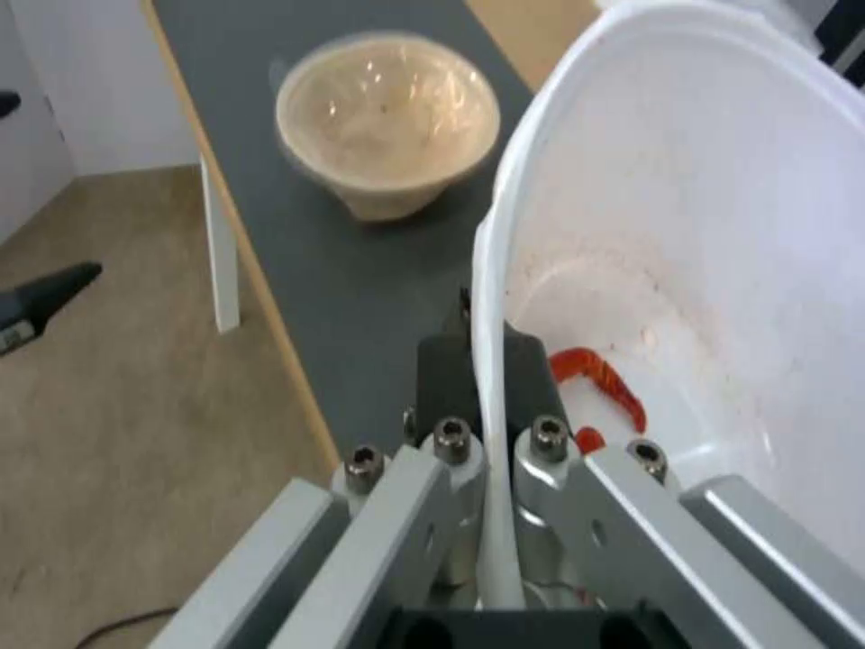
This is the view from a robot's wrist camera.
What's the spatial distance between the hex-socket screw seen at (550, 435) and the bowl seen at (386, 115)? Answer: 37.9 cm.
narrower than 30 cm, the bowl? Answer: Yes.
